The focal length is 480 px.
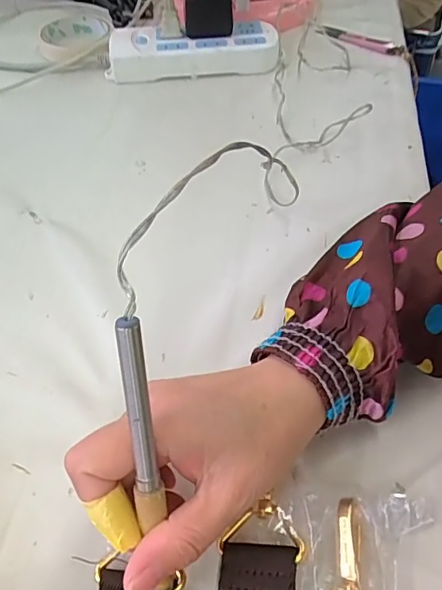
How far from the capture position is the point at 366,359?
0.766 feet

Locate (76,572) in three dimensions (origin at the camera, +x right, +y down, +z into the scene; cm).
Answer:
(-7.0, 13.4, 23.0)

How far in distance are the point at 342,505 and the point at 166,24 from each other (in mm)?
504

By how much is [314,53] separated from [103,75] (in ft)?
0.784

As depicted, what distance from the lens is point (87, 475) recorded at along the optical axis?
0.184 metres

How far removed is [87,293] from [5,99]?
0.292 metres

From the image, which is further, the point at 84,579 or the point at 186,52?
the point at 186,52

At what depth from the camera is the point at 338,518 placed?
0.234 metres

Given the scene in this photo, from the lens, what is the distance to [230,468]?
198 millimetres

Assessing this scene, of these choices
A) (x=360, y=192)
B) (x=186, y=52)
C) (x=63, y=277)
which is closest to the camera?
(x=63, y=277)

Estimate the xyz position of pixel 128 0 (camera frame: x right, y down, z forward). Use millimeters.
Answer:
(-122, -388, 635)

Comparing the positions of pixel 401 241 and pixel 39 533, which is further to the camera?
pixel 401 241

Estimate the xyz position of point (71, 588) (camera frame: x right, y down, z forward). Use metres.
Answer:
(-0.071, 0.139, 0.225)

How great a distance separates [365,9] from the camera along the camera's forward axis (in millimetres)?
592

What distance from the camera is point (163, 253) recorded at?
0.361m

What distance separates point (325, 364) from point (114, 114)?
37.7cm

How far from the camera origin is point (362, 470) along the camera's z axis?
10.10 inches

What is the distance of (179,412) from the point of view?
0.635ft

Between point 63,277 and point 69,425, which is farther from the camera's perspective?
point 63,277

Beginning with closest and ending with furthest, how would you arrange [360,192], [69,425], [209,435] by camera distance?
1. [209,435]
2. [69,425]
3. [360,192]

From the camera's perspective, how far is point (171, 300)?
1.111ft

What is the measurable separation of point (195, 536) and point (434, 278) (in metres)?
0.182

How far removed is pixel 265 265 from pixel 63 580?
0.750 feet
